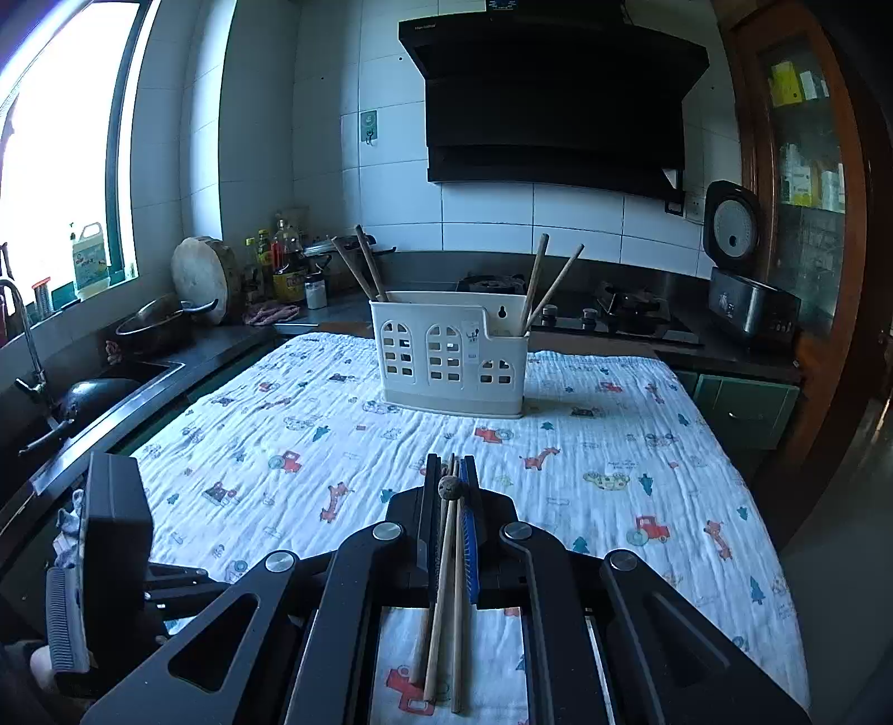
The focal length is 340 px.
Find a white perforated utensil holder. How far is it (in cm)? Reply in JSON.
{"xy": [451, 351], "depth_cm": 40.4}
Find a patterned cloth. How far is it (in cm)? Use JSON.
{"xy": [296, 457], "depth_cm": 36.1}
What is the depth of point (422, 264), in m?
1.24
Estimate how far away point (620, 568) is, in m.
0.06
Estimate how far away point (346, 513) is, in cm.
29.1
